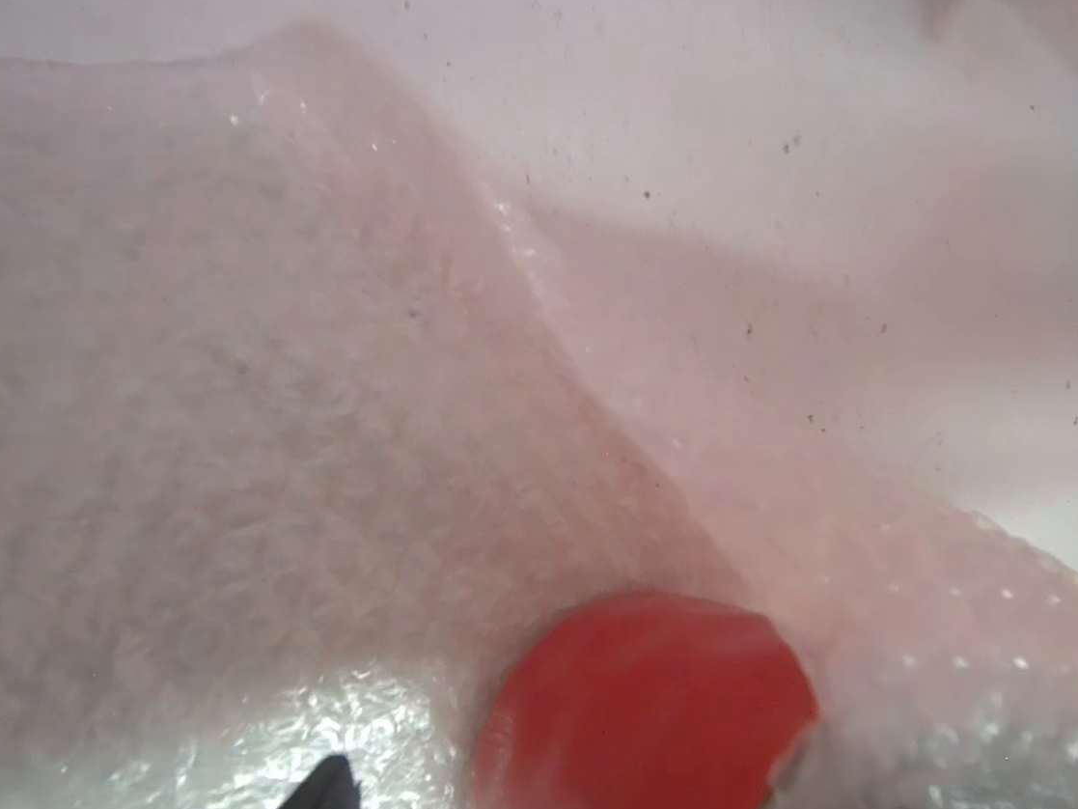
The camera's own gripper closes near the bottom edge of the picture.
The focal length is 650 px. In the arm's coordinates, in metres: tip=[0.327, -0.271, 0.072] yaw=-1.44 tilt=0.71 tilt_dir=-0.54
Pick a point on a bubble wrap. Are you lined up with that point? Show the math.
Bubble wrap: at (163, 431)
Going straight down, the gripper lands at: (461, 685)
Error right in the image ~ -0.058 m
Error up in the image ~ 0.052 m
Image right, in the arm's axes = (cos(yaw), sin(yaw)) = (cos(-1.44), sin(-1.44)) = (0.130, -0.991)
Image up, in the arm's axes = (-sin(yaw), cos(yaw)) = (0.991, 0.130)
Move = error right * image right + error up * image up = -0.058 * (0.130, -0.991) + 0.052 * (0.991, 0.130) = (0.044, 0.064) m
Goal = tip + move = (0.327, -0.271) + (0.044, 0.064) = (0.371, -0.207) m
Distance to move = sqrt(0.044**2 + 0.064**2) = 0.078 m
Lined up (within 0.02 m)? 0.078 >= 0.02, so no
